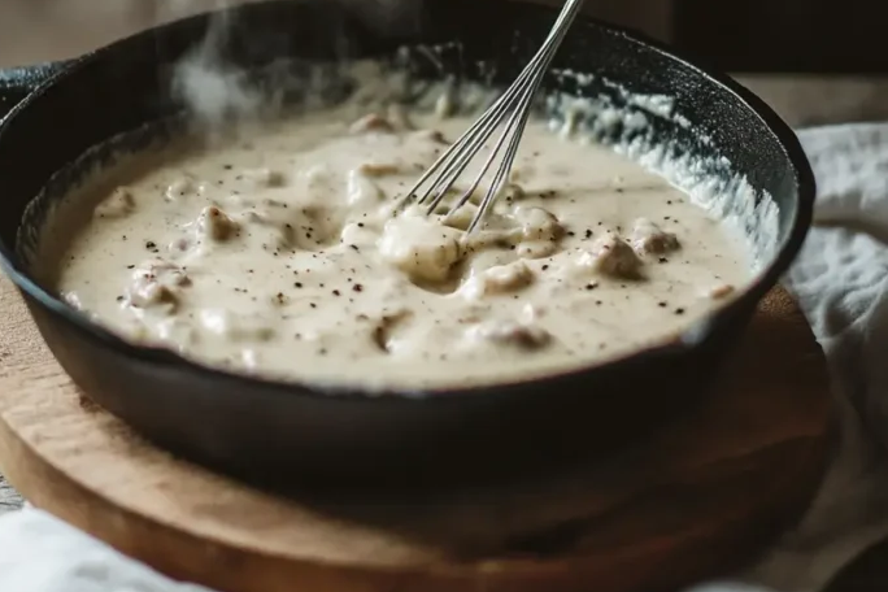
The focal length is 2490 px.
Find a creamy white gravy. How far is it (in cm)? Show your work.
Position in the image: (375, 271)
Opposite edges: (46, 244), (747, 266)
Apparent size = √((747 - 46)² + (266 - 244)²) = 701 px
Actual size ≈ 22.7 cm
Distance from the camera = focal length × actual size / apparent size = 2490 × 22.7 / 701 = 80.6 cm
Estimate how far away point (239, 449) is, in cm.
70.5
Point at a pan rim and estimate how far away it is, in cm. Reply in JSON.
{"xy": [412, 396], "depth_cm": 67.1}
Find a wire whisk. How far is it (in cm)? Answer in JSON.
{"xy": [519, 96], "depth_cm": 87.2}
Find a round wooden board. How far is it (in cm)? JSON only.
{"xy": [425, 538], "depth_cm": 69.9}
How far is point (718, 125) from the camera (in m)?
0.850
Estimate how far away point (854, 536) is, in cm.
72.9
